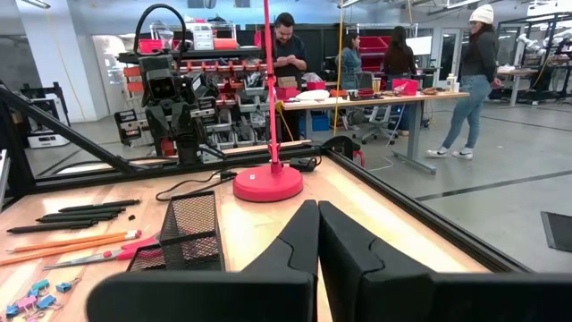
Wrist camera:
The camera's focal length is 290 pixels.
How much extra depth does pixel (489, 183) have over pixel (231, 160)? (Unit: feet) Format: JSON

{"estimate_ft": 5.7}

From this vantage point, how far off is pixel (220, 30)? (Unit: feet) Format: JSON

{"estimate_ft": 8.0}

Say the depth of pixel (434, 249). (Unit: feet) Format: JSON

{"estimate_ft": 1.3}

